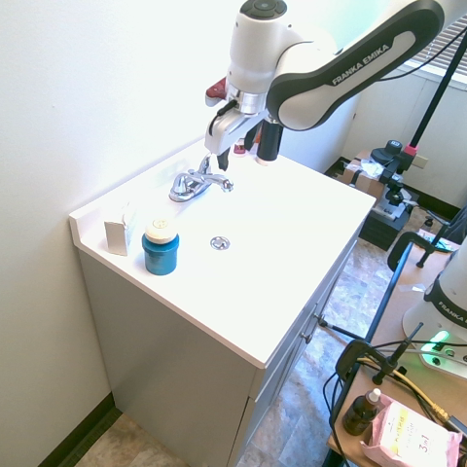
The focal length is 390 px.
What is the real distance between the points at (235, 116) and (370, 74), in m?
0.257
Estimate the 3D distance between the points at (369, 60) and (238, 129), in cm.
29.3
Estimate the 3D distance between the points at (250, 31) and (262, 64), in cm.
5.4
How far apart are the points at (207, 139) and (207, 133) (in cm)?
1.3
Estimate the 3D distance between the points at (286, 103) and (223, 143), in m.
0.186
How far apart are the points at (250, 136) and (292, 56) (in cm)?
27.8
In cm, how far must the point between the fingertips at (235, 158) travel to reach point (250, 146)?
4.3
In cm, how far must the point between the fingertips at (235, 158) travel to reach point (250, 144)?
4.5
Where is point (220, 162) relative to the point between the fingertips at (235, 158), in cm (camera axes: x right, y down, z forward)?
-3.3, 1.9, -4.1
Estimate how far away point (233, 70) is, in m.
0.651
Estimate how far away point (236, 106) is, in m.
0.696
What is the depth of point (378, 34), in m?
0.487
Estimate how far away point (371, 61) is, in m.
0.510
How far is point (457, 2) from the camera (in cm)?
46.9
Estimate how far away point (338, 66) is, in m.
0.522
